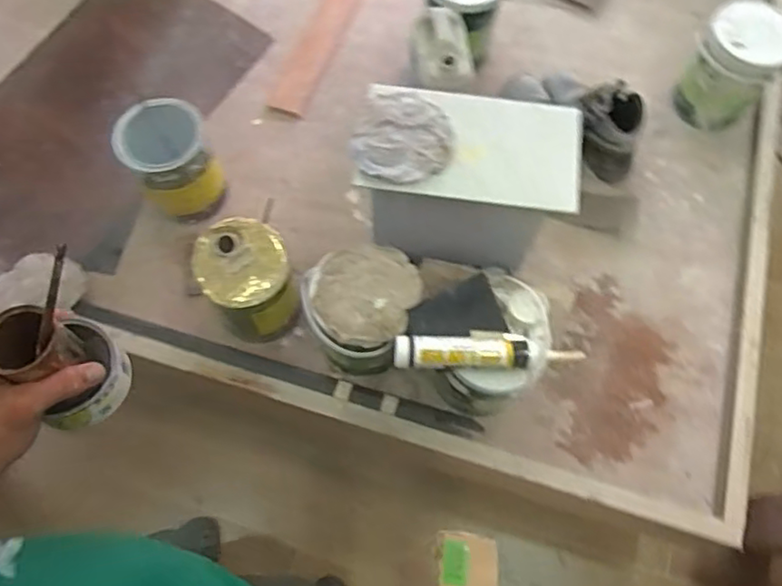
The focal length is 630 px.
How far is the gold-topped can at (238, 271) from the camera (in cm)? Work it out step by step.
Edges: (245, 217), (245, 340)
Real size ≈ 22.5 cm
Size in pixels = 340 − 217 = 123 px
Distance from the camera = focal length × real size / size in pixels = 630 × 22.5 / 123 = 115.2 cm
